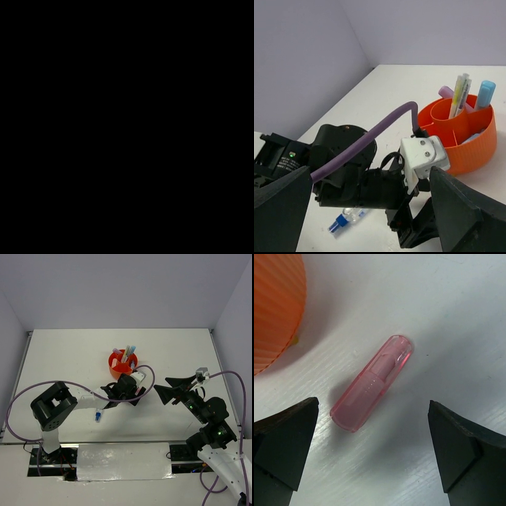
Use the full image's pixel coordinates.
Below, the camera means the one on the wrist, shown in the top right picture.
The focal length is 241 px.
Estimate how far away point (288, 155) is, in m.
0.261
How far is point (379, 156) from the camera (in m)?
0.596
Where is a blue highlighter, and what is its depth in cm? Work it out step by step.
Location: (486, 93)
Endpoints: (481, 108), (489, 81)
Apparent size = sqrt((489 - 481)^2 + (108 - 81)^2) = 28 px
Physical size: about 5.0 cm
Distance from the camera = focal length * physical size / apparent size = 241 * 5.0 / 28 = 43.0 cm
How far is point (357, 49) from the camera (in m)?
0.990
